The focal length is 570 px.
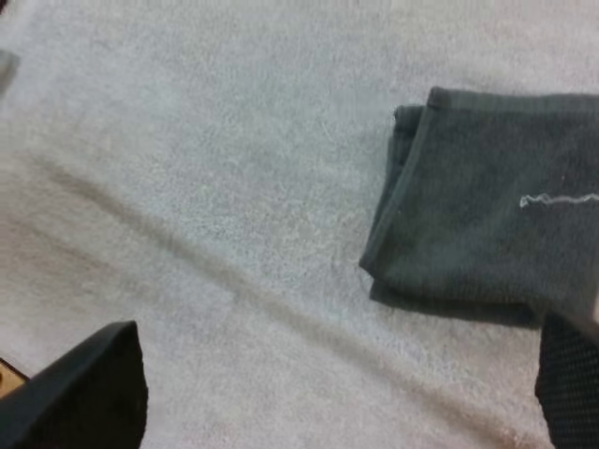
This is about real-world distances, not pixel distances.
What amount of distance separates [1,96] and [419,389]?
52.3cm

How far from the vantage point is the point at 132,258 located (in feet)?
1.591

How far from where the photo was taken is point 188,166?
497 mm

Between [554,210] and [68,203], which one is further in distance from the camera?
[68,203]

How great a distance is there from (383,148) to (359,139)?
0.021 m

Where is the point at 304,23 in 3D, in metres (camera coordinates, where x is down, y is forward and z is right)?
(-0.185, 0.506, -0.001)

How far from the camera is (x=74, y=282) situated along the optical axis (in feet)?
1.630

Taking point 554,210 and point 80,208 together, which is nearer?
point 554,210

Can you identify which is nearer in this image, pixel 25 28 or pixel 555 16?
pixel 555 16

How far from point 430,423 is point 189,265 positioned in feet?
0.726

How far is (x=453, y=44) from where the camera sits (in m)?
0.448

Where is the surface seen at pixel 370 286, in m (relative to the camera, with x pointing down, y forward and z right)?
(0.038, 0.405, 0.046)

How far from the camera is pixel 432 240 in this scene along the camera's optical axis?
39.9cm

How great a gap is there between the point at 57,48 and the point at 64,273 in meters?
0.254

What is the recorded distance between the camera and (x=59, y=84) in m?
0.585

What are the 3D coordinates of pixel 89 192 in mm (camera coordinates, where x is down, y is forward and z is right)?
(-38, 526, -199)

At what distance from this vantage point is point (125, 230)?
0.497 metres

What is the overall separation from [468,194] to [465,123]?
56 mm

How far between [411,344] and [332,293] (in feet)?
0.221

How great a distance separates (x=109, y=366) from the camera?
0.091 m

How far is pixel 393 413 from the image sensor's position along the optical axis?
371mm
